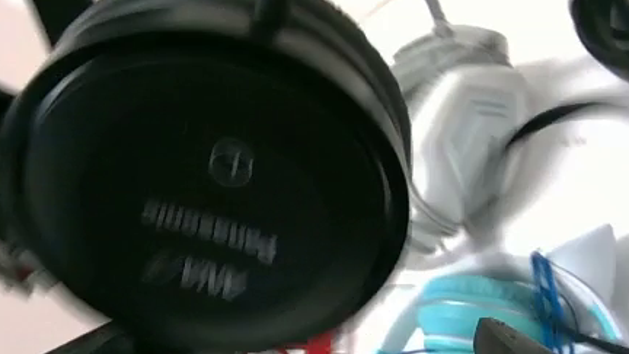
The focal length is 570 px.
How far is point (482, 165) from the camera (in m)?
0.41
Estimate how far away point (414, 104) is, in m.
0.42
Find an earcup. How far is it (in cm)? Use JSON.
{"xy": [210, 162], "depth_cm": 10.1}
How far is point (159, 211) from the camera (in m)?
0.11
